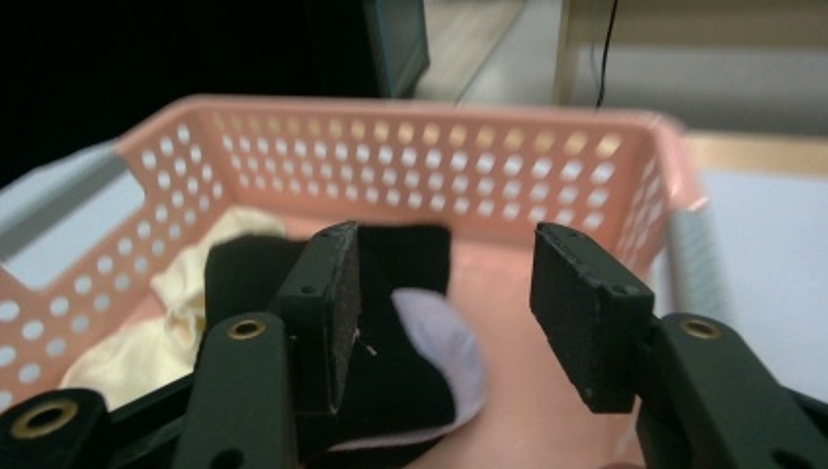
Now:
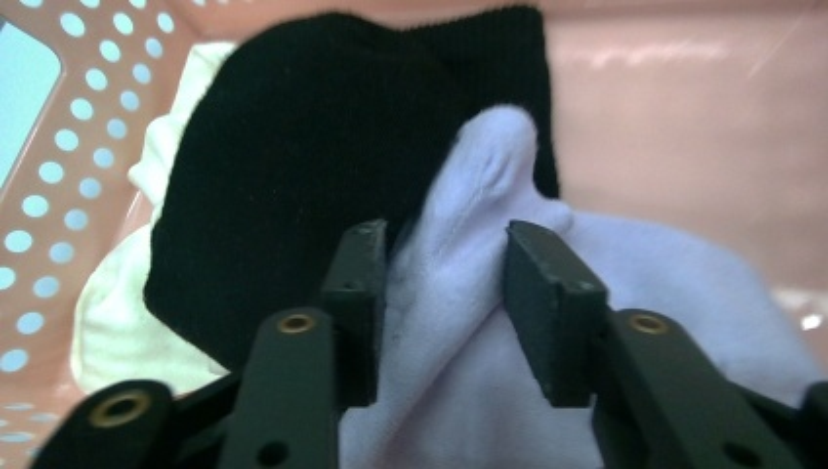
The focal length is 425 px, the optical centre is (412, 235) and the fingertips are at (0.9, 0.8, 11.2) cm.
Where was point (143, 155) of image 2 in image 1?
[169, 269]
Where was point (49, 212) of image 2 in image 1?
[89, 291]
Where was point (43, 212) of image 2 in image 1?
[85, 290]
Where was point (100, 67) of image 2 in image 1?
[167, 207]
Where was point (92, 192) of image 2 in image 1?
[122, 287]
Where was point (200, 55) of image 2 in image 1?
[234, 214]
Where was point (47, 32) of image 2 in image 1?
[147, 179]
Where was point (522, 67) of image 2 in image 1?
[433, 261]
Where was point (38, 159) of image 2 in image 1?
[101, 252]
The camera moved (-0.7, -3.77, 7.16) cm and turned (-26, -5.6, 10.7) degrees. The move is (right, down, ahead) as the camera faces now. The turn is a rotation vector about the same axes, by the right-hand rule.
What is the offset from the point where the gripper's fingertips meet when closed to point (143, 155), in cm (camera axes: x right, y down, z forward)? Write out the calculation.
Same point in image 1: (169, 269)
Lens distortion: small
Without the rotation = (169, 269) rotated by (26, 5.6, -10.7) degrees = (205, 115)
Disparity in x = 205 - 143 = 62 px
Pixels from centre = 205 - 412 = -207 px
Depth = (focal length * move right - pixels from centre * move ahead) / disparity = (425 * (-0.7) - (-207) * 7.16) / 62 = (-297.5 - (-1482.12)) / 62 = 1184.62 / 62 = 19.1 cm
Right of the camera = (x - centre x) * depth / focal length = (143 - 412) * 19.1 / 425 = -12.1 cm
Down from the camera = (y - centre y) * depth / focal length = (155 - 235) * 19.1 / 425 = -3.6 cm
From the fingertips = (right, down, depth) - fingertips = (-12.1, -3.6, 19.1) - (0.9, 0.8, 11.2) = (-13.0, -4.4, 7.9) cm
Would closing now pinch that exact spot? no
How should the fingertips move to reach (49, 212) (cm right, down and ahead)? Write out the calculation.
Same point in image 1: (89, 291)
Lens distortion: small
Without the rotation = (89, 291) rotated by (26, 5.6, -10.7) degrees = (144, 151)
Disparity in x = 144 - 49 = 95 px
Pixels from centre = 144 - 412 = -268 px
Depth = (focal length * move right - pixels from centre * move ahead) / disparity = (425 * (-0.7) - (-268) * 7.16) / 95 = (-297.5 - (-1918.88)) / 95 = 1621.38 / 95 = 17.1 cm
Right of the camera = (x - centre x) * depth / focal length = (49 - 412) * 17.1 / 425 = -14.6 cm
Down from the camera = (y - centre y) * depth / focal length = (212 - 235) * 17.1 / 425 = -0.9 cm
From the fingertips = (right, down, depth) - fingertips = (-14.6, -0.9, 17.1) - (0.9, 0.8, 11.2) = (-15.5, -1.7, 5.9) cm
Would closing now pinch that exact spot? no
